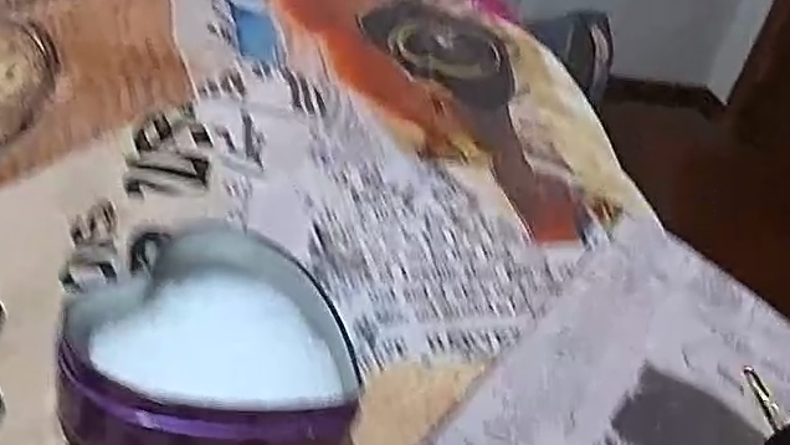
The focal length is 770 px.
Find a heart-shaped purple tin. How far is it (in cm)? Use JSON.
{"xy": [167, 434], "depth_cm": 22.9}
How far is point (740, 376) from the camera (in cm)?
32.2
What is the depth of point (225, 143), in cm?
39.9
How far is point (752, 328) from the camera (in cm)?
35.3
